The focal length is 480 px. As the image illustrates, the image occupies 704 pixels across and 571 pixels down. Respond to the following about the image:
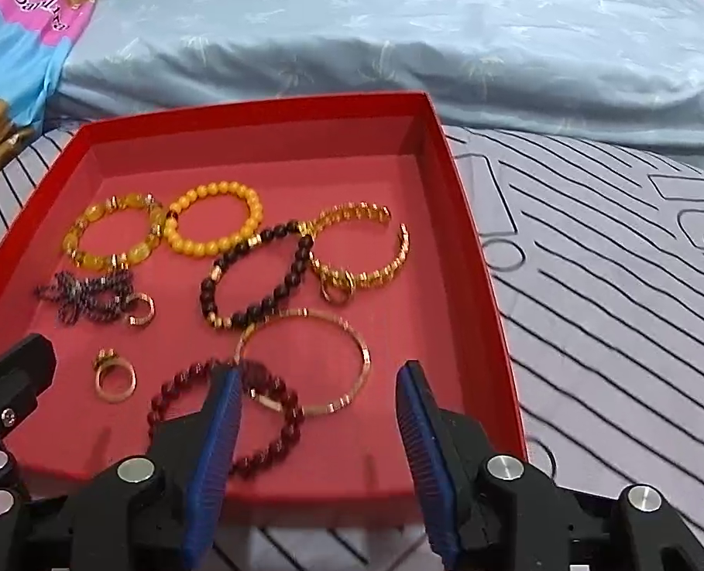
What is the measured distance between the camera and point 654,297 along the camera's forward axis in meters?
0.228

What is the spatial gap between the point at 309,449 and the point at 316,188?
16.8cm

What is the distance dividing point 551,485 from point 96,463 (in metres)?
0.186

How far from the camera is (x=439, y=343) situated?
8.53 inches

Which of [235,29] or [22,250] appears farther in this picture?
[235,29]

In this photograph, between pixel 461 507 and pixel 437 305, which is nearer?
pixel 461 507

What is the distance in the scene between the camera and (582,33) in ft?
1.345

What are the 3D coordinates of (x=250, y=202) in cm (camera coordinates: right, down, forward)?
(-6.1, -5.0, 28.1)

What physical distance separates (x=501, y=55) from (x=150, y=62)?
0.331 metres

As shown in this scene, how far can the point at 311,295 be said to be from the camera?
0.784 ft

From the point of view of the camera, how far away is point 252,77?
411 mm

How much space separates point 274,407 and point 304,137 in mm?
183

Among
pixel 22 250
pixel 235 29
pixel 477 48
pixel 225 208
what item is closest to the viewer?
pixel 22 250

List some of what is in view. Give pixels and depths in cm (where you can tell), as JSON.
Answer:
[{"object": "dark chain", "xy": [87, 294]}, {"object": "dark red bead bracelet", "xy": [273, 422]}, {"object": "gold ring", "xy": [114, 377]}, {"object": "red tray", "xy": [434, 282], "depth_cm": 24.1}, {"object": "gold bangle", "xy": [307, 360]}]

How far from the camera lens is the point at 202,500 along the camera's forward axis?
76 mm

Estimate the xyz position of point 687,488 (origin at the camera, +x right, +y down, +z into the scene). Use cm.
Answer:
(14.8, 9.0, 15.8)

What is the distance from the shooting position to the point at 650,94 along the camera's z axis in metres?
0.363

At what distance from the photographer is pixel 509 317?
22.6 cm
